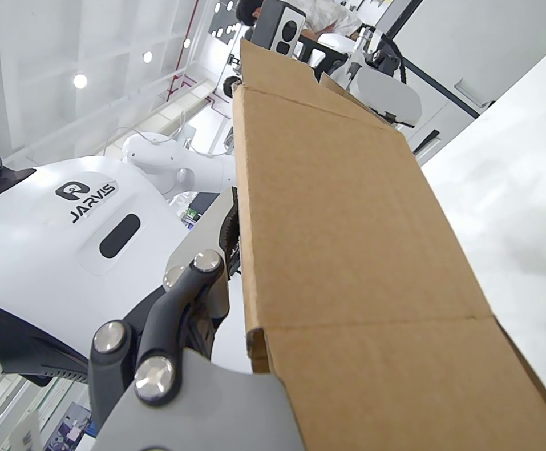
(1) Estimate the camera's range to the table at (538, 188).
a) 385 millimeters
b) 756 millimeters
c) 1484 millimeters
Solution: a)
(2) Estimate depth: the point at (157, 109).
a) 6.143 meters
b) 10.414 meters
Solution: a)
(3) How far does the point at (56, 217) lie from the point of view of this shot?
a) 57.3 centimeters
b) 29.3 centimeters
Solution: b)
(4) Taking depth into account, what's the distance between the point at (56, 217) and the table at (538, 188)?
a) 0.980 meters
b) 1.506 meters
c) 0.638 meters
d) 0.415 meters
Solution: c)
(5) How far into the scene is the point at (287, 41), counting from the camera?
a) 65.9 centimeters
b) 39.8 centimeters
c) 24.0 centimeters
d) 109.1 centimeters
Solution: c)
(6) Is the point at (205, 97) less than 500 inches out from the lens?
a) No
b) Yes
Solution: b)
